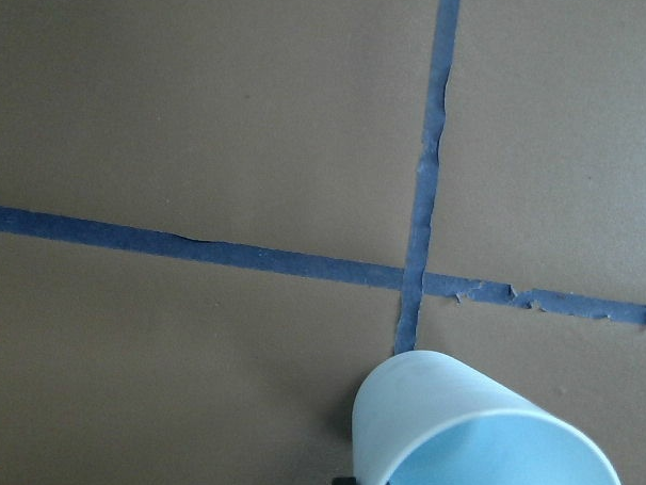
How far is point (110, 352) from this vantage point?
0.199 m

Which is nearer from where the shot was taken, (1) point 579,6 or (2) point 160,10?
(2) point 160,10

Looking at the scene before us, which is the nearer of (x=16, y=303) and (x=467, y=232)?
(x=16, y=303)

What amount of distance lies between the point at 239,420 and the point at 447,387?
8.7 centimetres

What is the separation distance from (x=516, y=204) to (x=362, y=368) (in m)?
0.103

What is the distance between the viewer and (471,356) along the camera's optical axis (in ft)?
0.734

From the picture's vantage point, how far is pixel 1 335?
192mm

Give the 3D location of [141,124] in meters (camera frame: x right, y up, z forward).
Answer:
(-0.073, 0.048, 0.201)

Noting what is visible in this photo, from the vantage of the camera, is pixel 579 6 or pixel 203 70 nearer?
pixel 203 70

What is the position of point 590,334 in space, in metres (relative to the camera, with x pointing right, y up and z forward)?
(0.126, -0.043, 0.234)

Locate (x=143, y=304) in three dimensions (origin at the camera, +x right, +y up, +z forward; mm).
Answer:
(-73, -25, 201)

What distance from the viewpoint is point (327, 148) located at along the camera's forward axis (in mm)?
214

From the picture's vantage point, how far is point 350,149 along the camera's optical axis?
0.706 feet

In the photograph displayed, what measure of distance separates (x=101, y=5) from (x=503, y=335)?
0.221 meters

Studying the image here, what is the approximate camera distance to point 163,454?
202mm

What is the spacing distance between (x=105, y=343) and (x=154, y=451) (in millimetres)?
48

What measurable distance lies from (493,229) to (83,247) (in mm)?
175

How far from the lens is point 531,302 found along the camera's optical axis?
22.9 cm

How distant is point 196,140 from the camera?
8.06 inches

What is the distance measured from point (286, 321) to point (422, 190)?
3.27 inches

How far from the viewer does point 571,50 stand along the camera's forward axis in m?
0.233
